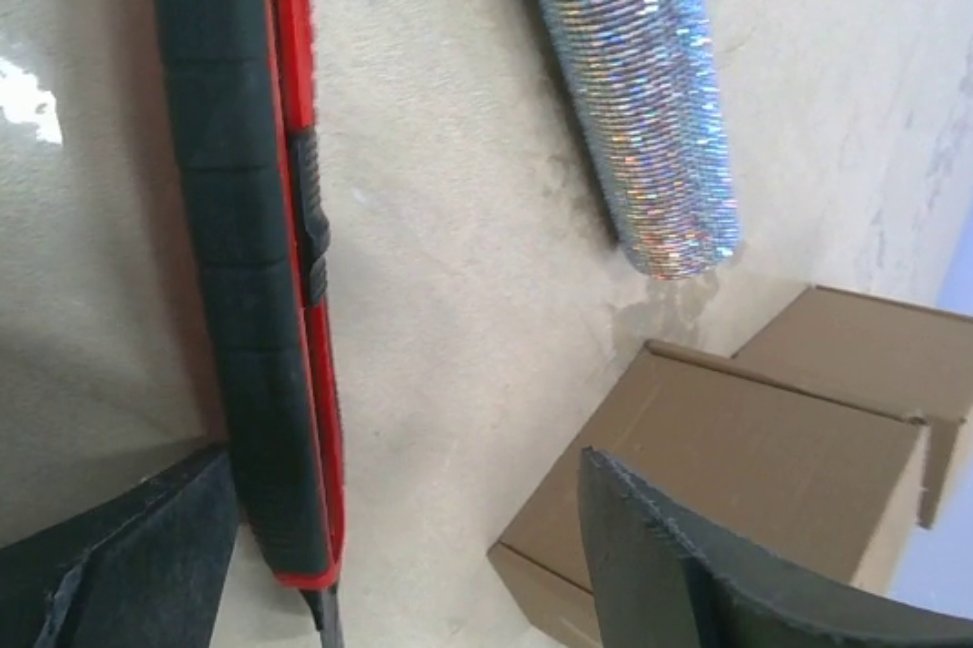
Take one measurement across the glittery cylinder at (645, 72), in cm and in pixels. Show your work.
Actual size ~ 3.9 cm
Endpoints: (573, 97), (709, 51)
Size in pixels = sqrt((709 - 573)**2 + (97 - 51)**2) = 144 px
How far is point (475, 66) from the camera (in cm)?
18.5
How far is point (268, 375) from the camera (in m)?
0.129
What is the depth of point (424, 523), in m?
0.217
